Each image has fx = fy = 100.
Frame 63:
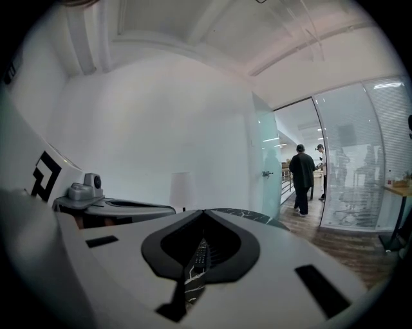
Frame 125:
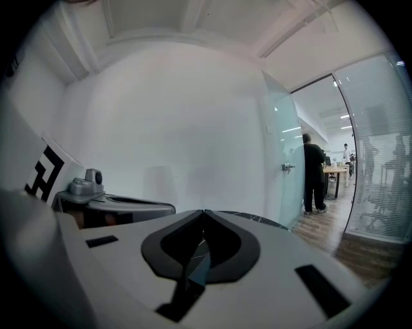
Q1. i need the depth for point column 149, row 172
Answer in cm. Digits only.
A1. 34.3

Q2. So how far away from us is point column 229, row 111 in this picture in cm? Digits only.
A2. 82.9

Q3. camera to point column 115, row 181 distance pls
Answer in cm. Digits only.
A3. 52.0

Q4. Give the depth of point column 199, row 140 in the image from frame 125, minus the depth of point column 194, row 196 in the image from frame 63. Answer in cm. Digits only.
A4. 21.1

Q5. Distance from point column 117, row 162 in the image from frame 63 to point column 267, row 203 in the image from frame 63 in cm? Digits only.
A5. 186.4

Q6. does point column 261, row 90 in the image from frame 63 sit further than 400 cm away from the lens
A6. No

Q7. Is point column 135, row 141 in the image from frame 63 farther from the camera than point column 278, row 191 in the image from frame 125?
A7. No

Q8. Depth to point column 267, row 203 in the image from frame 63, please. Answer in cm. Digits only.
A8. 130.8

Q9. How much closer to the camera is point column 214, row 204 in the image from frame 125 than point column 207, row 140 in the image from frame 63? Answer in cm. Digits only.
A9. 20.0

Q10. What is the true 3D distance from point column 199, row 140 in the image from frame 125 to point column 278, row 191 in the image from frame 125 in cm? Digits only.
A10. 105.9

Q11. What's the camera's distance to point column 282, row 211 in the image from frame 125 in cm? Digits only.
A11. 93.1

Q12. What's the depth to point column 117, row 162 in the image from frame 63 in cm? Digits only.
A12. 55.7

